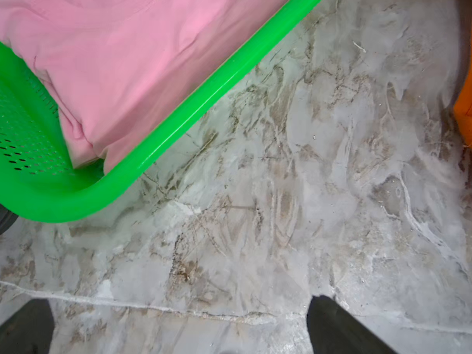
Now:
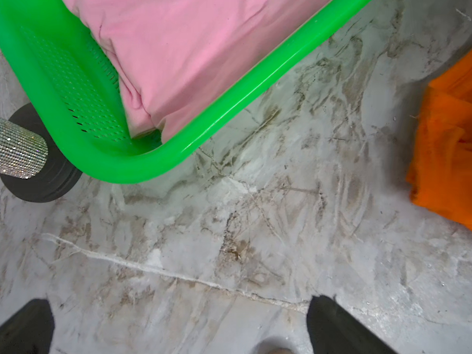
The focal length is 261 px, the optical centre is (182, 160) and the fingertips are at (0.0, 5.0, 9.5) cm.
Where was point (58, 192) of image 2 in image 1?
out of view
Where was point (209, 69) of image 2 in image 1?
[148, 99]
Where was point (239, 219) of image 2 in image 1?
[186, 240]
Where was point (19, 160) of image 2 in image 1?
out of view
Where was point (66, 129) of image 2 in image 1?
out of view
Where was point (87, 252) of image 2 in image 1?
[31, 292]
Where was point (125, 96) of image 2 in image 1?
[65, 126]
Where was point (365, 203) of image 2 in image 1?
[295, 214]
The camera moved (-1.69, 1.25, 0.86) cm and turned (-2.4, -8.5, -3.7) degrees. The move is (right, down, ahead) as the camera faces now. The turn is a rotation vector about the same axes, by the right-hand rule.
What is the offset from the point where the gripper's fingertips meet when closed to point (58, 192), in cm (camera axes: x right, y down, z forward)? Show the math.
In image 1: out of view, so can't triangulate
Depth by eye ≈ 28.3 cm
Right of the camera ≈ -13.5 cm
Down from the camera ≈ 3.3 cm
From the fingertips = (right, down, depth) − fingertips = (-13.5, 3.3, 28.3) − (0.0, 5.0, 9.5) = (-13.5, -1.7, 18.8) cm
Is that point where the fingertips would close? no
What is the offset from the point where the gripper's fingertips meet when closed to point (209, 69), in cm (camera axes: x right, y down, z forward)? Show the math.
In image 1: (148, 99)
Lens distortion: small
Corrected for the turn = (148, 99) rotated by (2.4, 8.5, 3.7) degrees = (191, 87)
Disparity in x = 191 − 209 = -18 px
Pixels from centre = 191 − 182 = 9 px
Depth = (focal length × move right − pixels from centre × move ahead) ÷ disparity = (261 × (-1.69) − 9 × 0.86) ÷ (-18) = (-441.09 − 7.74) ÷ (-18) = -448.83 ÷ (-18) = 24.9 cm
Right of the camera ≈ 2.5 cm
Down from the camera ≈ -8.1 cm
From the fingertips = (right, down, depth) − fingertips = (2.5, -8.1, 24.9) − (0.0, 5.0, 9.5) = (2.5, -13.1, 15.4) cm
Is that point where the fingertips would close? no
